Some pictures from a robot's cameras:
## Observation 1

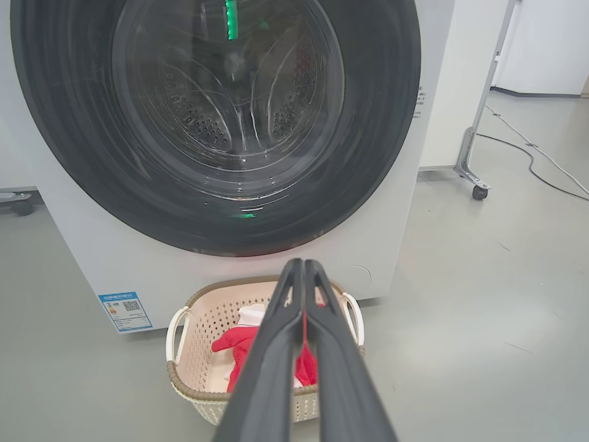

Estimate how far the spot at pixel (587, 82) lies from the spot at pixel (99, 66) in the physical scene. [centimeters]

roughly 404.0 cm

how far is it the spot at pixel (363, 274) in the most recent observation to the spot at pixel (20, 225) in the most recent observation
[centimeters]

roughly 106.1 cm

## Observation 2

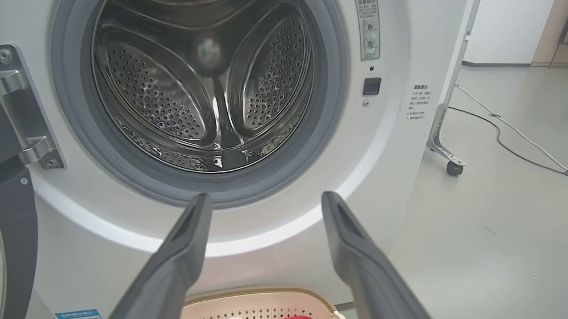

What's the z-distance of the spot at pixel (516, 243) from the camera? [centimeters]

roughly 77.0 cm

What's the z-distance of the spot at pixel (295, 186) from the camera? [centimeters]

roughly 40.0 cm

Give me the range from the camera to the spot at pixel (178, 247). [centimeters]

roughly 7.5 cm

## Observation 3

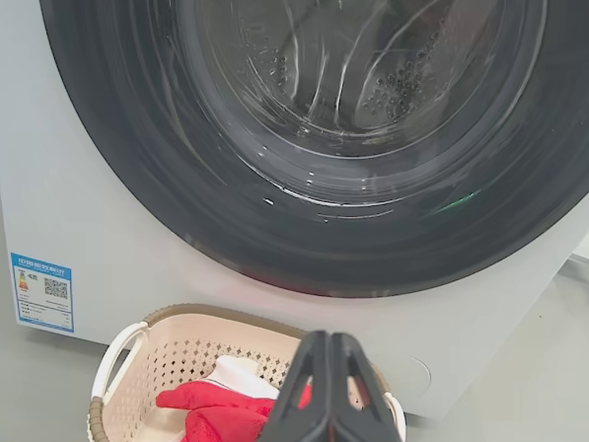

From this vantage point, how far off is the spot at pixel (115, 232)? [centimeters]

roughly 50.2 cm

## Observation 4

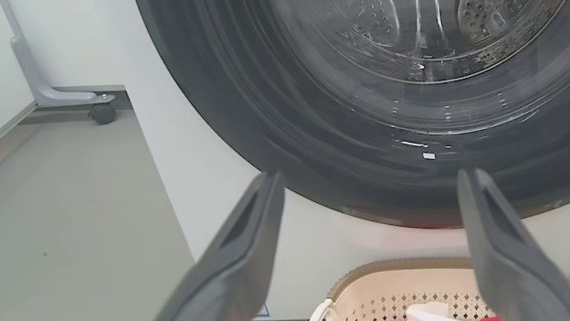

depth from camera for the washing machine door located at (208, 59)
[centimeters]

roughly 37.5 cm

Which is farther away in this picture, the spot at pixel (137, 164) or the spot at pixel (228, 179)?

the spot at pixel (137, 164)

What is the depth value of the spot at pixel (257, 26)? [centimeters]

roughly 37.7 cm

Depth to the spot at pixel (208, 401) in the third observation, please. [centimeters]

roughly 48.2 cm

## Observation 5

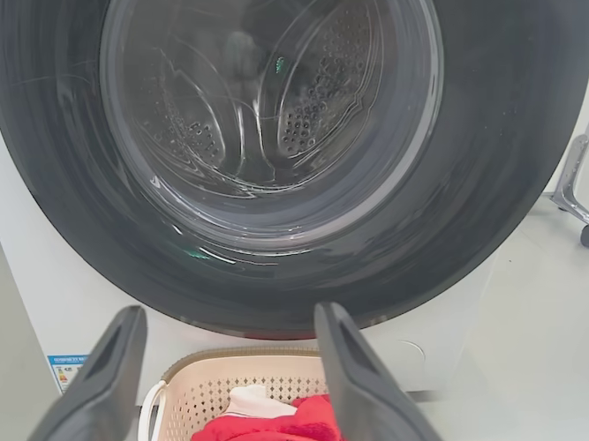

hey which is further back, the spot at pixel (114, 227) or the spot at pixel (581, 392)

the spot at pixel (581, 392)

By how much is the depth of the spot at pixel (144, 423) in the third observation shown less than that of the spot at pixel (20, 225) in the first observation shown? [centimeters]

42.1 cm

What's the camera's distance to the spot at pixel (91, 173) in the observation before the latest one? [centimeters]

roughly 99.9 cm

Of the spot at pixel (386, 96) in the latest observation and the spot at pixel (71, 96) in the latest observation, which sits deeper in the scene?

the spot at pixel (386, 96) in the latest observation

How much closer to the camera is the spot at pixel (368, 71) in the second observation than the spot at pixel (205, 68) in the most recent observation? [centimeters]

9.3 cm

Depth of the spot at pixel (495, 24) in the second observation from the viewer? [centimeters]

roughly 277.6 cm

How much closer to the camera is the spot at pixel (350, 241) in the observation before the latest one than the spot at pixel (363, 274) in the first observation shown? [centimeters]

11.1 cm

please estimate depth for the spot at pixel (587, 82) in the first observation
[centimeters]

roughly 276.5 cm

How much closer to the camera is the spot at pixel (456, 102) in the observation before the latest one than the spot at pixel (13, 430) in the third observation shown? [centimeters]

9.2 cm

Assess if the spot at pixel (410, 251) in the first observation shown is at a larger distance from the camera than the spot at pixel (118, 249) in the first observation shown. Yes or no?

yes

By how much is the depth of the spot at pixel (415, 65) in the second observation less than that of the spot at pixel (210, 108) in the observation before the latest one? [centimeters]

5.5 cm

